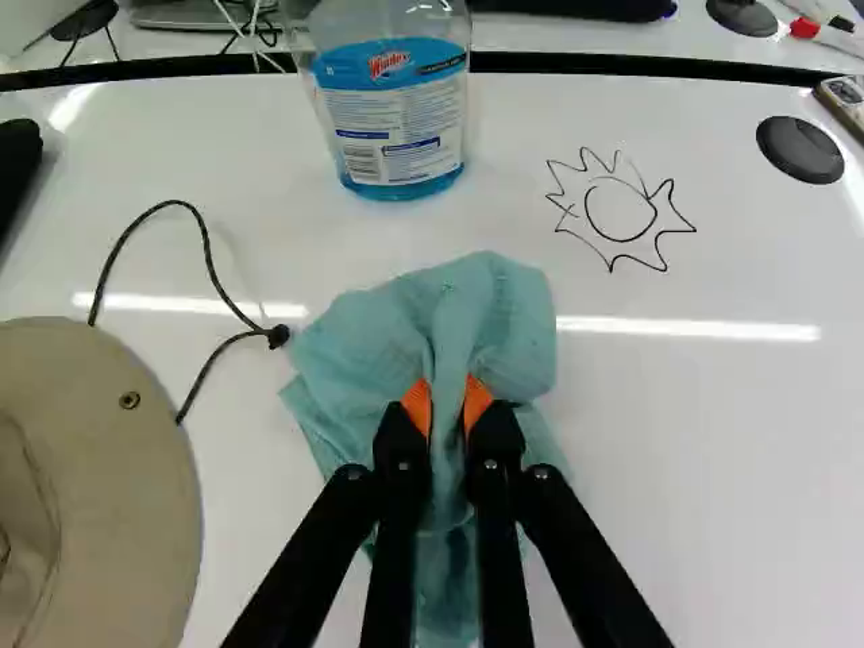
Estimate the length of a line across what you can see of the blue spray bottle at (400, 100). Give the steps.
Real size: about 10.2 cm
Opposite edges: (312, 100), (466, 100)
Apparent size = 466 - 312 = 154 px
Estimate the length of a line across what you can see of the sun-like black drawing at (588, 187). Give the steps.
Real size: about 12.2 cm
Opposite edges: (550, 159), (660, 239)
Apparent size = sqrt((660 - 550)^2 + (239 - 159)^2) = 136 px
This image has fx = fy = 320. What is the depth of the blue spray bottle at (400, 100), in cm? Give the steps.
Depth = focal length * real size / apparent size = 320 * 10.2 / 154 = 21.2 cm
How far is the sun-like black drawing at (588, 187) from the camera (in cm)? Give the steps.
Depth = focal length * real size / apparent size = 320 * 12.2 / 136 = 28.7 cm
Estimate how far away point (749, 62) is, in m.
0.342
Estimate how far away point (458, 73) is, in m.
0.202
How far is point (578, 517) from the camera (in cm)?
10.5
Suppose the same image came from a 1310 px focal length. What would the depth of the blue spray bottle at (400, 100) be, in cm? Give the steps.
Depth = focal length * real size / apparent size = 1310 * 10.2 / 154 = 86.8 cm
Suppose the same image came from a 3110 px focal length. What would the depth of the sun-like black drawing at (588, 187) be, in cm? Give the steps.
Depth = focal length * real size / apparent size = 3110 * 12.2 / 136 = 279.0 cm
